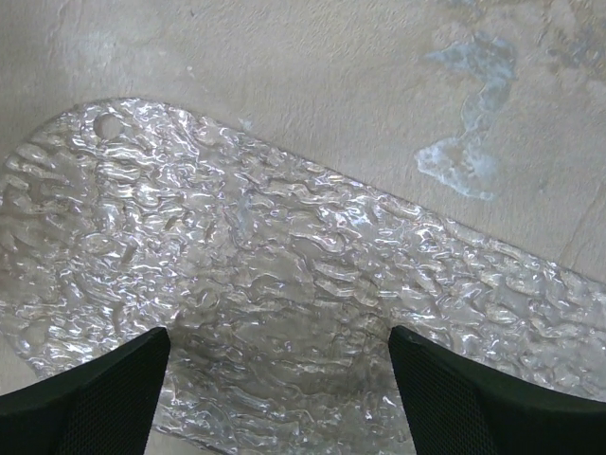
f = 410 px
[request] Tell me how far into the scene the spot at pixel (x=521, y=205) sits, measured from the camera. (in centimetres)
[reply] ~15.7 cm
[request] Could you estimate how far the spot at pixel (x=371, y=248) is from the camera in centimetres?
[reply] ~15.6 cm
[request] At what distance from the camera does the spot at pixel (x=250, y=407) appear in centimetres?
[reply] ~15.9 cm
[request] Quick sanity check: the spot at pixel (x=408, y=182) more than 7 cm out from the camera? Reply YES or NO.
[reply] YES
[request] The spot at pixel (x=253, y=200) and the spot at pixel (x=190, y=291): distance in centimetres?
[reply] ~4.2 cm
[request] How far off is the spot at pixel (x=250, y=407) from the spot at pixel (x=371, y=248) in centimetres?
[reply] ~7.8 cm
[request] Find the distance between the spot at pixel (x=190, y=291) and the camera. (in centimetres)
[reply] ~15.5 cm
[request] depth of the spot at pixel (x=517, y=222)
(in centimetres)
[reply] ~15.7 cm
